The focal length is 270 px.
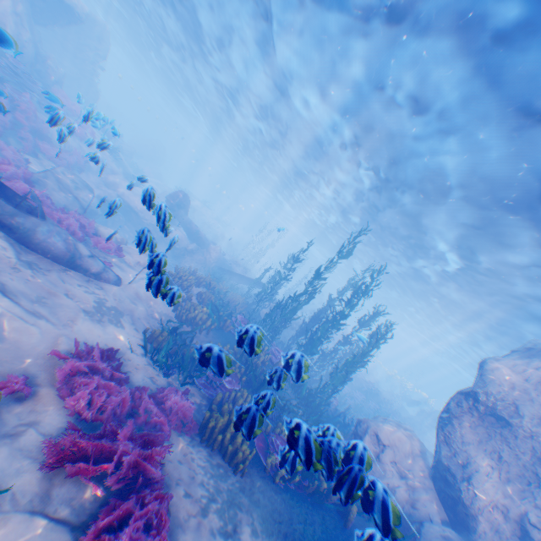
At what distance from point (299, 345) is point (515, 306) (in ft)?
47.1

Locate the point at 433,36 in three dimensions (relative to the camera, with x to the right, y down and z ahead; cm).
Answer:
(493, -707, 819)

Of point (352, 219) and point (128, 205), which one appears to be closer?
point (128, 205)

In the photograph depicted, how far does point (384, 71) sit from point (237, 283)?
1843 centimetres

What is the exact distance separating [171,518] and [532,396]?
11538 millimetres

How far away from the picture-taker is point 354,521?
6.95 meters

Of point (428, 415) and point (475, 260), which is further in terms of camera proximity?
point (428, 415)

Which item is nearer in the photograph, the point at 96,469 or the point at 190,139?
the point at 96,469

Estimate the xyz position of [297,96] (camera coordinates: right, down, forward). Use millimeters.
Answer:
(1624, -10596, 16500)

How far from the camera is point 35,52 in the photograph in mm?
17031

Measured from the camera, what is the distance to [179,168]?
5891 cm

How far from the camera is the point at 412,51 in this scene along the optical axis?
29.5ft

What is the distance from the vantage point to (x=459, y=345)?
33.8 meters

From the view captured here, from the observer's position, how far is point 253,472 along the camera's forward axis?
6332 millimetres

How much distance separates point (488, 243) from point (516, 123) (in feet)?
24.0

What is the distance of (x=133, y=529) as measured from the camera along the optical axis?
344 cm

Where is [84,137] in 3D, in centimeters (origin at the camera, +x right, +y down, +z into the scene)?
(-1349, -964, 1958)

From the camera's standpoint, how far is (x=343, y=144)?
16.8 m

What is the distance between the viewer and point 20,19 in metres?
15.6

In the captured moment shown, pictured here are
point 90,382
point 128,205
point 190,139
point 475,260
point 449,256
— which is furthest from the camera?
point 190,139

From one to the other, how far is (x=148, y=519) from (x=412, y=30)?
13.4 m

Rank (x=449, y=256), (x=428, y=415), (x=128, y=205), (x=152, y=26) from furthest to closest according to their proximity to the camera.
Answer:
(x=428, y=415)
(x=152, y=26)
(x=128, y=205)
(x=449, y=256)

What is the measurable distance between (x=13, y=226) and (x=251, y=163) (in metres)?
36.4
